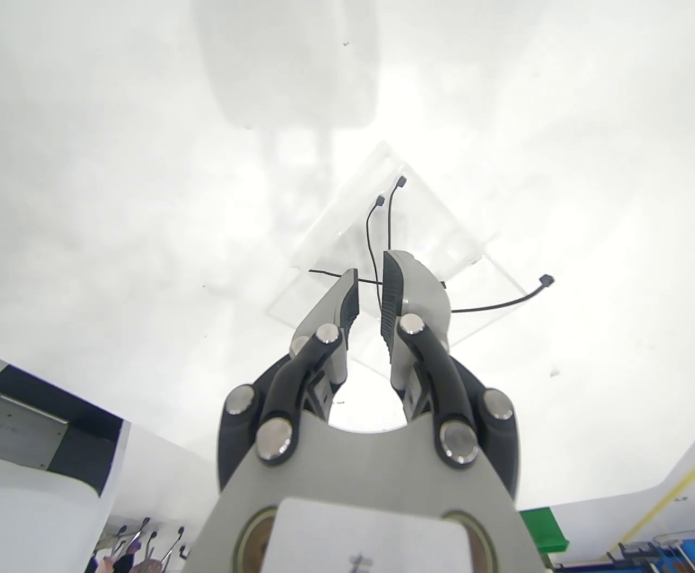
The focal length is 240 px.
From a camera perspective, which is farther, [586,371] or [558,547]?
[558,547]

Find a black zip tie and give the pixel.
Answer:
(368, 240)

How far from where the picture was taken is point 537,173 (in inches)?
5.09

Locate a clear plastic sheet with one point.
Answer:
(433, 227)

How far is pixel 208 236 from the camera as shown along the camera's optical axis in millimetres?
140

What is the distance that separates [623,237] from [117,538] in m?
5.186

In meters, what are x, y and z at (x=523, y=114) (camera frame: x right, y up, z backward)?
(0.073, 0.073, -0.115)

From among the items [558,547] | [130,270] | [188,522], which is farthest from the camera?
[188,522]

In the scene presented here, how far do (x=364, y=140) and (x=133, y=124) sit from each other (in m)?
0.105

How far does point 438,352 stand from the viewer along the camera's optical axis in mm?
78

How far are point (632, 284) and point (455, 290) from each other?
12.6cm

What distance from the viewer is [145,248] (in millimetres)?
143

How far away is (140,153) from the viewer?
11.6cm

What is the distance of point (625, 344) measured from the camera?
0.205m

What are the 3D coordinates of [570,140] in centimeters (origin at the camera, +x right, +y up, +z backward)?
(10.1, 6.4, -12.1)

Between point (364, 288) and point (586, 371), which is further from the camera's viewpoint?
point (586, 371)

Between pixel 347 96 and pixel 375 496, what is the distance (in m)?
0.137

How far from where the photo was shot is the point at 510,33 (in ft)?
0.327

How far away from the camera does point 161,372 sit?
0.668ft
